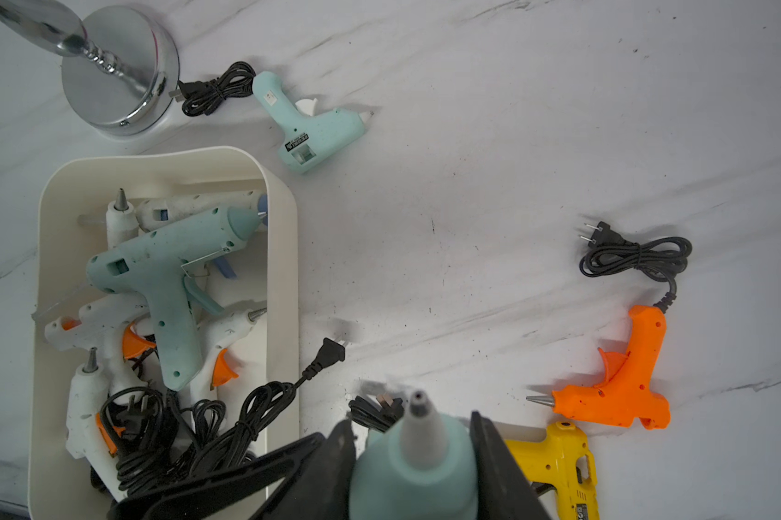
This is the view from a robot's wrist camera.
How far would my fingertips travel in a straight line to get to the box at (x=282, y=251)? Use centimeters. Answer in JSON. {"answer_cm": 25.5}
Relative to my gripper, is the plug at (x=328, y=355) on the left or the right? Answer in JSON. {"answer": "left"}
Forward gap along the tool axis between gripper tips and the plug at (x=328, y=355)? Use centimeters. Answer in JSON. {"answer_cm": 19.0}
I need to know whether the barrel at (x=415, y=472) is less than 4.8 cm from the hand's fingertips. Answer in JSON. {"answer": true}
